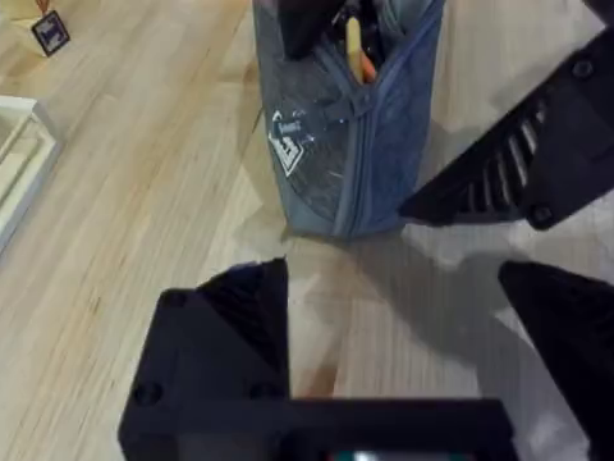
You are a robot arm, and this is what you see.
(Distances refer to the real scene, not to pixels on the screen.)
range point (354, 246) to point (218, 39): 235 millimeters.
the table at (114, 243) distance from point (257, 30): 161 millimeters.
